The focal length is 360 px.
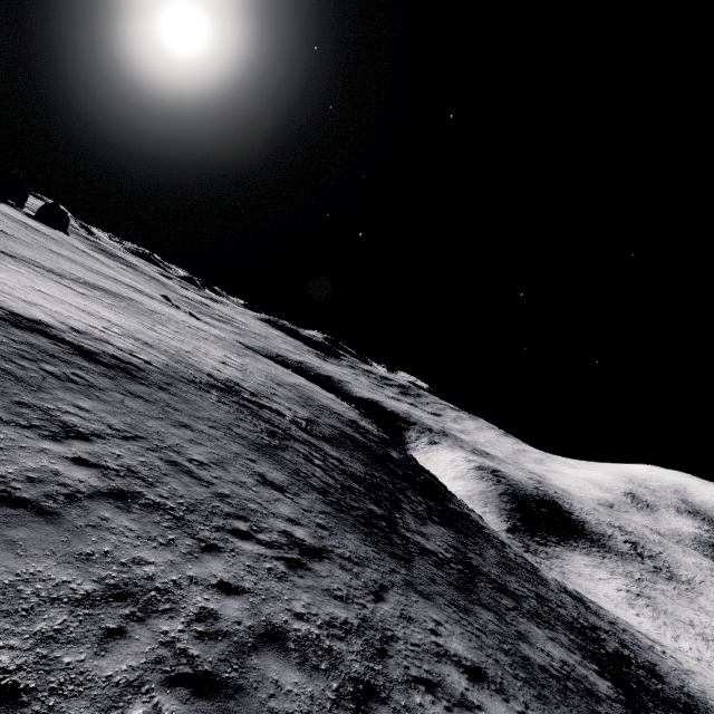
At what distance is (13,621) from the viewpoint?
4.34 meters

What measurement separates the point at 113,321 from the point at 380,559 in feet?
62.0

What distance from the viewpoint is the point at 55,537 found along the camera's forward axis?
5.70 m

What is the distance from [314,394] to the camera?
33.8 metres

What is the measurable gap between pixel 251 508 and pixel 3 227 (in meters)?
47.5

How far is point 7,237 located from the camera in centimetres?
3216

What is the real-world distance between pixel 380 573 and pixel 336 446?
11.0m

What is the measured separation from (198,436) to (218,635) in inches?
290

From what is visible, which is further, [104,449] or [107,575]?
[104,449]

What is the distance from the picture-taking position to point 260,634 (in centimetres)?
641

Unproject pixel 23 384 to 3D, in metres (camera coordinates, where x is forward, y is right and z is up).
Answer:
(9.20, -8.58, -0.70)

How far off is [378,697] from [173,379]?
13.9m

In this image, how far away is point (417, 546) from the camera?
53.3ft

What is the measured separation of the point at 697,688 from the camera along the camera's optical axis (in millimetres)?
24656

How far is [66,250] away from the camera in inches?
1909

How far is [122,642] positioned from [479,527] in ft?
93.0

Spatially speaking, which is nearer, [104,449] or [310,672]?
[310,672]

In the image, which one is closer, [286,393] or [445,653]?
[445,653]

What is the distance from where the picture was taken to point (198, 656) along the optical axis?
5.33 m

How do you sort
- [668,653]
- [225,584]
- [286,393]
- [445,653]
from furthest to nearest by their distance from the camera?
[668,653] → [286,393] → [445,653] → [225,584]

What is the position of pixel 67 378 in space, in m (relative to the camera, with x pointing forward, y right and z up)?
(10.76, -8.72, -0.66)

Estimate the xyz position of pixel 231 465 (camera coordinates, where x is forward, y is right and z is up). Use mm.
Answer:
(11766, -4136, -3585)

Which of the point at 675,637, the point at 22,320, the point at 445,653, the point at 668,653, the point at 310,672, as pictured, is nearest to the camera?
the point at 310,672
